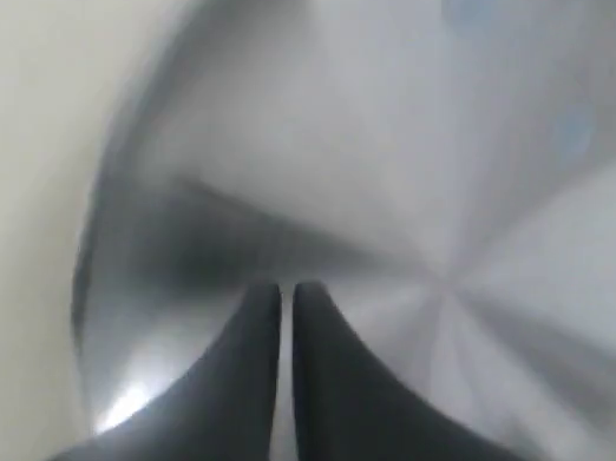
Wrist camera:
What's the depth to the blurred plate near (373, 122)? (Unit: millimeters)
The distance between the lens and the blurred plate near (373, 122) is 153 millimeters.
What's the depth to the point at (338, 73)? (Unit: millimeters)
The distance between the lens and the point at (338, 73) is 147 millimeters.
What's the depth to the point at (227, 152)? (Unit: millimeters)
The distance between the lens and the point at (227, 152) is 146 millimeters.
